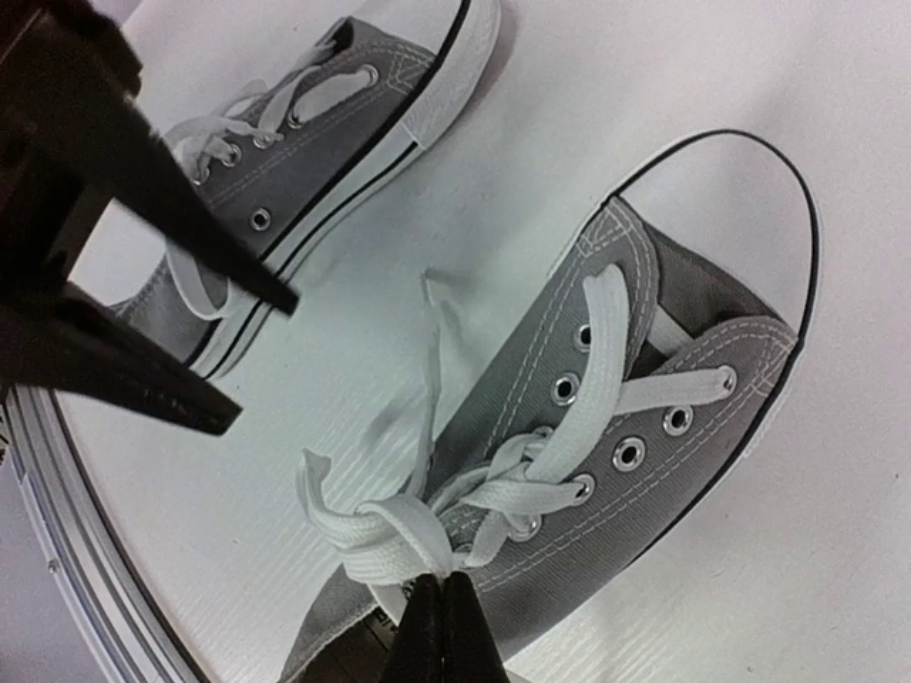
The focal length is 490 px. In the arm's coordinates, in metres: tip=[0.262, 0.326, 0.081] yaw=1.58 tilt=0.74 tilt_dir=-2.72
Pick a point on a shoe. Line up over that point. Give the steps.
Shoe: at (644, 376)
Spot straight below the gripper: (487, 561)
Error right in the image ≈ 0.040 m
Error up in the image ≈ 0.047 m
Image right, in the arm's axes = (cos(yaw), sin(yaw)) = (cos(1.58), sin(1.58)) = (-0.009, 1.000)
Image up, in the arm's axes = (-sin(yaw), cos(yaw)) = (-1.000, -0.009)
Move = error right × image right + error up × image up = 0.040 × (-0.009, 1.000) + 0.047 × (-1.000, -0.009) = (-0.047, 0.040) m
New position = tip + move = (0.262, 0.326) + (-0.047, 0.040) = (0.215, 0.366) m
Distance to move = √((-0.047)² + 0.040²) = 0.062 m
Lined up before the move (within 0.02 m)? 0.062 ≥ 0.02, so no
